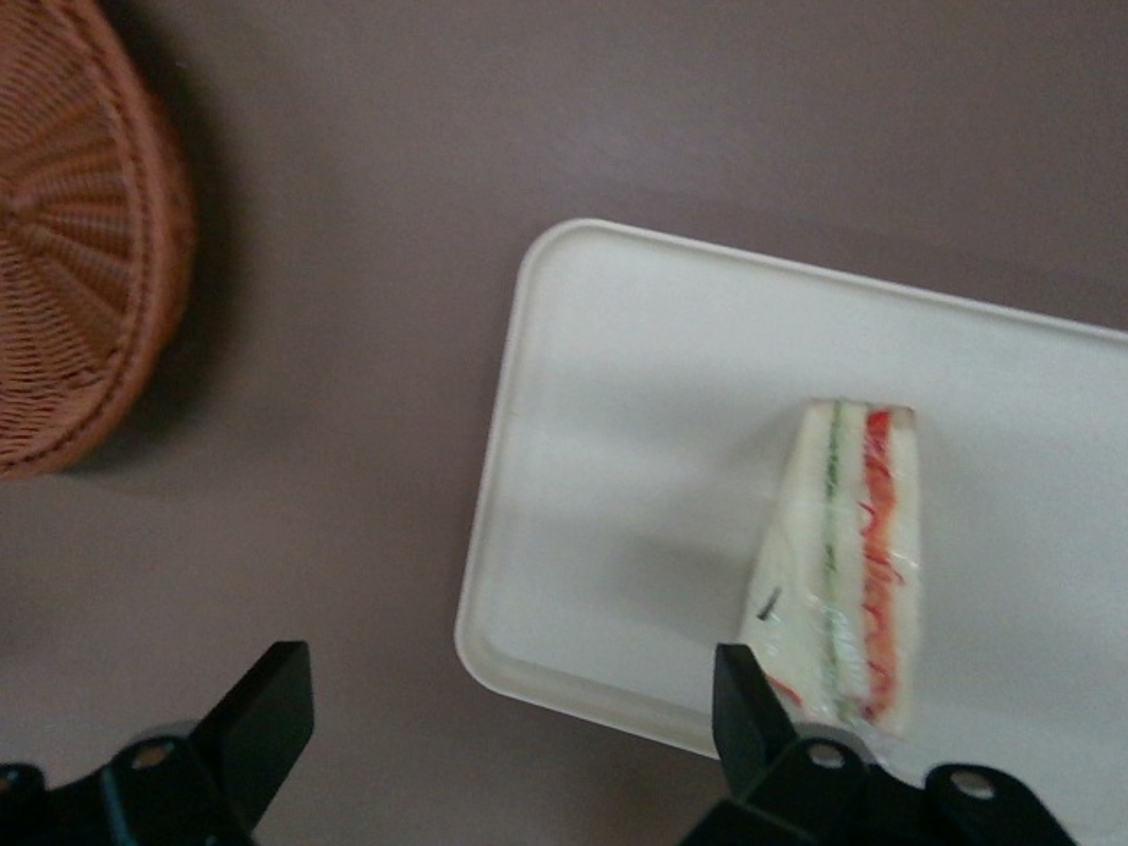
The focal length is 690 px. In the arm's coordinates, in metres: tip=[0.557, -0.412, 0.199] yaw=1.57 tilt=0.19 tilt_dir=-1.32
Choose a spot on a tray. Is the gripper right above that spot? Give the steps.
Tray: pixel (635, 443)
Spot straight below the gripper: (614, 453)
Error right in the image ≈ 0.011 m
Error up in the image ≈ 0.005 m
Image right, in the arm's axes = (cos(yaw), sin(yaw)) = (cos(1.57), sin(1.57)) = (0.001, 1.000)
Image up, in the arm's axes = (-sin(yaw), cos(yaw)) = (-1.000, 0.001)
Move = error right × image right + error up × image up = 0.011 × (0.001, 1.000) + 0.005 × (-1.000, 0.001) = (-0.005, 0.011) m
New position = tip + move = (0.557, -0.412) + (-0.005, 0.011) = (0.552, -0.401) m
Distance to move = √((-0.005)² + 0.011²) = 0.012 m
Lined up (within 0.02 m)? 0.012 < 0.02, so yes
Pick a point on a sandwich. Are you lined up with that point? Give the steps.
Sandwich: pixel (845, 561)
Spot straight below the gripper: (614, 453)
Error right in the image ≈ 0.103 m
Error up in the image ≈ -0.027 m
Image right, in the arm's axes = (cos(yaw), sin(yaw)) = (cos(1.57), sin(1.57)) = (0.001, 1.000)
Image up, in the arm's axes = (-sin(yaw), cos(yaw)) = (-1.000, 0.001)
Move = error right × image right + error up × image up = 0.103 × (0.001, 1.000) + (-0.027) × (-1.000, 0.001) = (0.027, 0.103) m
New position = tip + move = (0.557, -0.412) + (0.027, 0.103) = (0.584, -0.309) m
Distance to move = √(0.027² + 0.103²) = 0.106 m
Lined up (within 0.02 m)? 0.106 ≥ 0.02, so no
